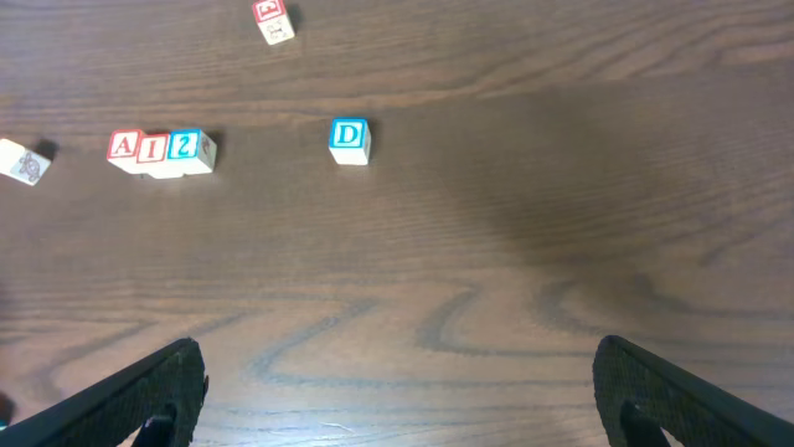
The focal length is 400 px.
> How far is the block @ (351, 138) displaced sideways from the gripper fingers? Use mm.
left: 38 millimetres
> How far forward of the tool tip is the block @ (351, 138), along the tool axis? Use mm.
274 millimetres
